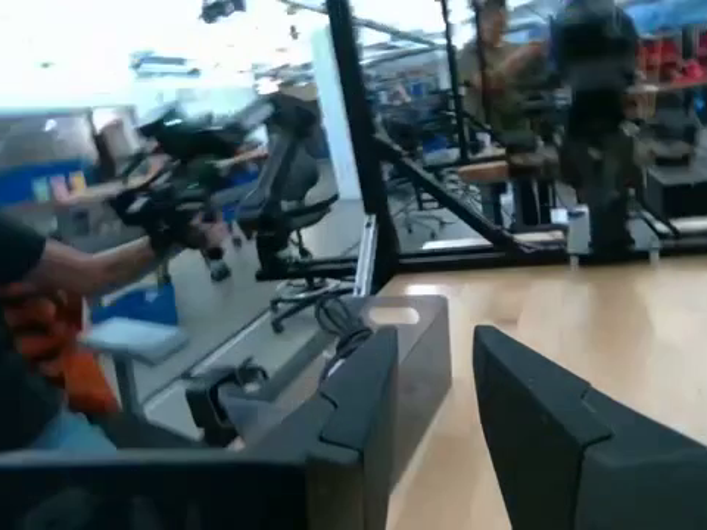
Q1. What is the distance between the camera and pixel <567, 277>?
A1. 63 centimeters

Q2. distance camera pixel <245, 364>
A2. 49 centimeters

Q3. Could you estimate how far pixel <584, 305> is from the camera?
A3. 54 centimeters

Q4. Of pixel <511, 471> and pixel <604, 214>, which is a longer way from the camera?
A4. pixel <604, 214>

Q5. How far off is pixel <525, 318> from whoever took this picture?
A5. 54 centimeters

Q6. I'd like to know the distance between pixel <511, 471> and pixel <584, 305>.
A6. 52 centimeters

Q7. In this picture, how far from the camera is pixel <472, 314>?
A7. 59 centimeters

